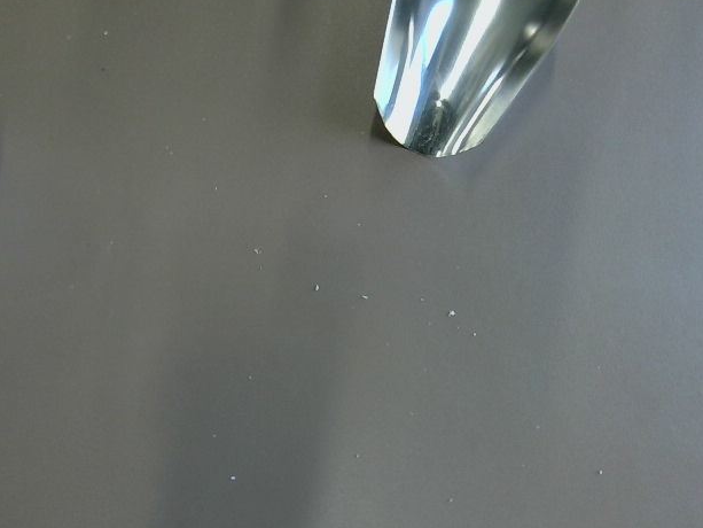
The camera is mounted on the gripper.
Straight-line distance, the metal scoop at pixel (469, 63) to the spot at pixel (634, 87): 10 cm.
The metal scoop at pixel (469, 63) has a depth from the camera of 30 cm.
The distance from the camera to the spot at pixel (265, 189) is 32 cm.
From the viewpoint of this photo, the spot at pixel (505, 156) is 32 cm away.
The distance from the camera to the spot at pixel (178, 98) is 33 cm.
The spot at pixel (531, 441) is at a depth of 31 cm.
